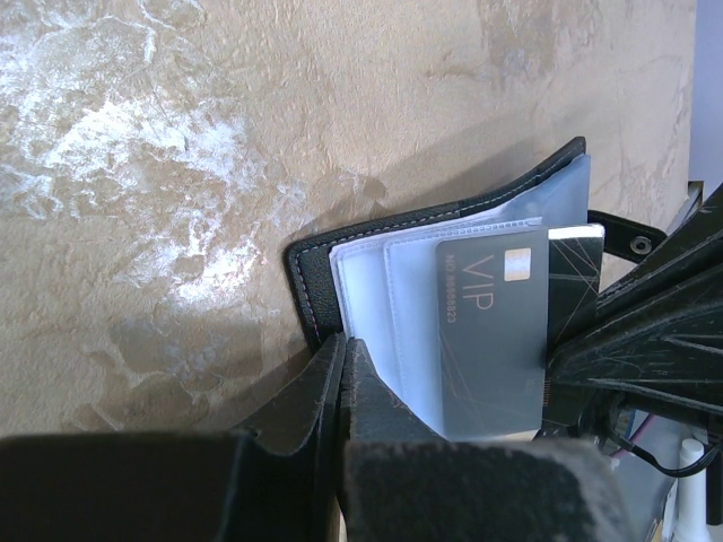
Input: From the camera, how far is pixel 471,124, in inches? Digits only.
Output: 7.6
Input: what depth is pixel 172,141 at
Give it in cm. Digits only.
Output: 10.8
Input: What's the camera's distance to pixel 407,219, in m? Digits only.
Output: 0.144
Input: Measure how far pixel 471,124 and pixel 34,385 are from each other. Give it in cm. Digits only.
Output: 17.8
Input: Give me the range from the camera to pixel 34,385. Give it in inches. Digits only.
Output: 3.7
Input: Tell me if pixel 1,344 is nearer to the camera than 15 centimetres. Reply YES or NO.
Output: YES
